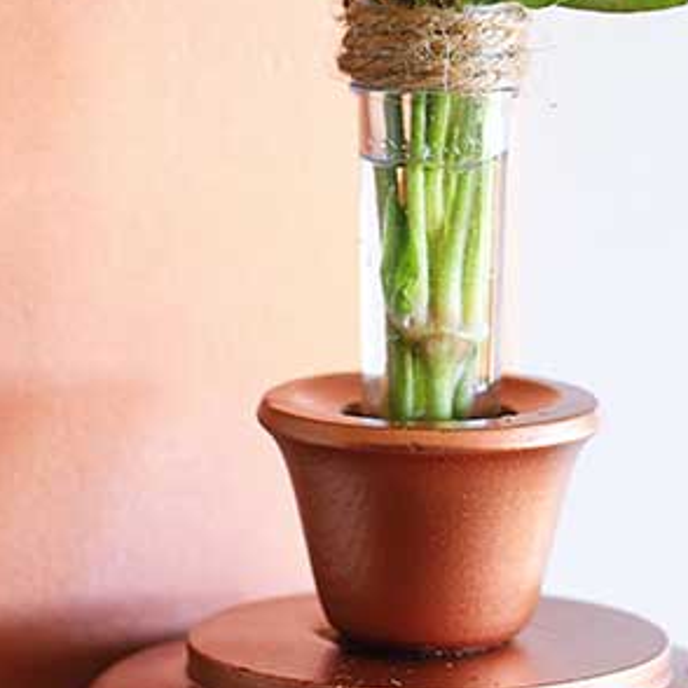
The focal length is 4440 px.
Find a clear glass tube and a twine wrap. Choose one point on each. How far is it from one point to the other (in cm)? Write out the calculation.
Clear glass tube: pixel (431, 251), depth ~ 64.3 cm
Twine wrap: pixel (431, 45), depth ~ 63.8 cm
Offset across the image ~ 3.0 cm
Depth offset = 64.3 - 63.8 = 0.5 cm
Total distance = sqrt(offset across the image**2 + depth offset**2) = sqrt(3.0**2 + 0.5**2) = 3.0 cm
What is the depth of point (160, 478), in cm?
68.9
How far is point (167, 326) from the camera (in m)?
0.692
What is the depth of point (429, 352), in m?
0.645
